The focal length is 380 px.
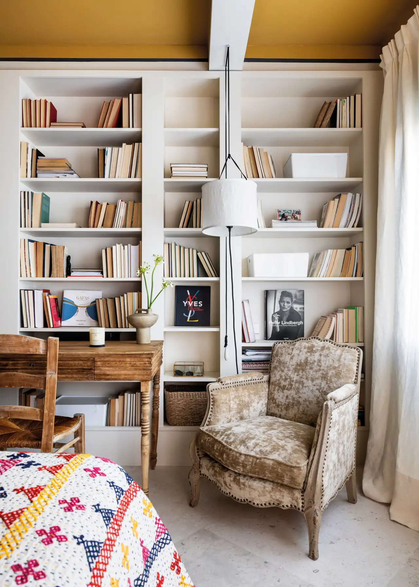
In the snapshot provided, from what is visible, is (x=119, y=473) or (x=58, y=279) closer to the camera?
(x=119, y=473)

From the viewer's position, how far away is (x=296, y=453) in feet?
5.56

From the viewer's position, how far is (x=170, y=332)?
285cm

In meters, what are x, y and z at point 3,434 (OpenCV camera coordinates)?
(-0.96, 0.66, 1.79)

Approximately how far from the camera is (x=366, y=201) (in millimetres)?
2602

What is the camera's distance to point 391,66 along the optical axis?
2318 mm

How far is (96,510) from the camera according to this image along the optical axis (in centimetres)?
78

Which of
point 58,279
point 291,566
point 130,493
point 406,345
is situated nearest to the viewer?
point 130,493

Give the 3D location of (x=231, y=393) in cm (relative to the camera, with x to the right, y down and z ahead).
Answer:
(12, 55, 212)

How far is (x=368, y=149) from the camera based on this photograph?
8.52 feet

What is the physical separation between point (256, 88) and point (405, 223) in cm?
148

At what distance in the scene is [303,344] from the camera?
2.32m

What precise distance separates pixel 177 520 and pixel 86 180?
2.11 metres

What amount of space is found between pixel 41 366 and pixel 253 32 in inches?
98.6

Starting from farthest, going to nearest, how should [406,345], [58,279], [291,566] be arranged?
[58,279] > [406,345] > [291,566]

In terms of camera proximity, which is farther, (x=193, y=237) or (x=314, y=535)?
(x=193, y=237)

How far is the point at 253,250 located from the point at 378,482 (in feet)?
5.55

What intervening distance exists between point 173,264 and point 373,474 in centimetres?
180

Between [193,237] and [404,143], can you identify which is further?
[193,237]

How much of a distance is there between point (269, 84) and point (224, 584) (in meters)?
2.89

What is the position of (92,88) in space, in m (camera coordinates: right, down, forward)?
(-0.84, -1.47, 2.76)

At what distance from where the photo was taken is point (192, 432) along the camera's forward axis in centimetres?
259

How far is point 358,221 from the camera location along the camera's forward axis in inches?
105
